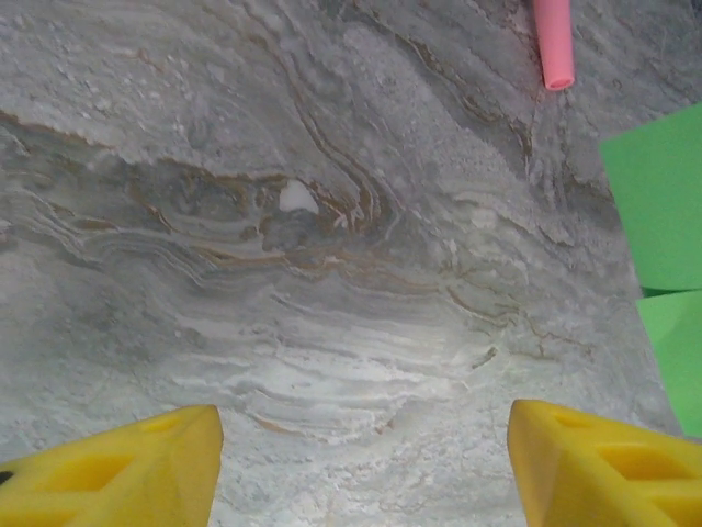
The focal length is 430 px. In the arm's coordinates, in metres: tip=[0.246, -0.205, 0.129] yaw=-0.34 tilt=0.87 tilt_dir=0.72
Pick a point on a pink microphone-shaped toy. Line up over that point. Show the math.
Pink microphone-shaped toy: at (554, 54)
Where the gripper would land: (232, 406)
Gap right in the picture ≈ 0.229 m
Gap up in the picture ≈ 0.265 m
Picture right, in the arm's axes = (cos(yaw), sin(yaw)) = (cos(-0.34), sin(-0.34)) = (0.943, -0.333)
Picture up, in the arm's axes = (-sin(yaw), cos(yaw)) = (0.333, 0.943)
Move = gap right × picture right + gap up × picture up = 0.229 × (0.943, -0.333) + 0.265 × (0.333, 0.943) = (0.304, 0.174) m
Goal = tip + move = (0.246, -0.205) + (0.304, 0.174) = (0.550, -0.031) m
Length of the move = √(0.304² + 0.174²) = 0.350 m
Lined up before moving (within 0.02 m)? 0.350 ≥ 0.02, so no
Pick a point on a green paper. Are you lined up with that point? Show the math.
Green paper: at (654, 159)
Where the gripper would land: (232, 406)
Gap right in the picture ≈ 0.208 m
Gap up in the picture ≈ 0.134 m
Picture right, in the arm's axes = (cos(yaw), sin(yaw)) = (cos(-0.34), sin(-0.34)) = (0.943, -0.333)
Picture up, in the arm's axes = (-sin(yaw), cos(yaw)) = (0.333, 0.943)
Move = gap right × picture right + gap up × picture up = 0.208 × (0.943, -0.333) + 0.134 × (0.333, 0.943) = (0.241, 0.057) m
Goal = tip + move = (0.246, -0.205) + (0.241, 0.057) = (0.487, -0.148) m
Length of the move = √(0.241² + 0.057²) = 0.248 m
Lined up (within 0.02 m)? 0.248 ≥ 0.02, so no
